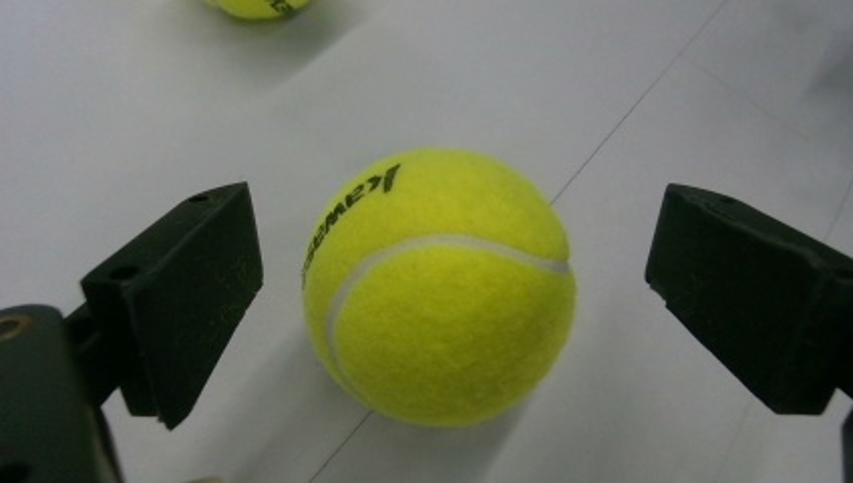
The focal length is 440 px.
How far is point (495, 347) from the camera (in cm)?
8.3
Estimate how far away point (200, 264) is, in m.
0.074
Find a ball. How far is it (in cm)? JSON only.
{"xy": [439, 284], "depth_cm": 8.0}
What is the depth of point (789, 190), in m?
0.185
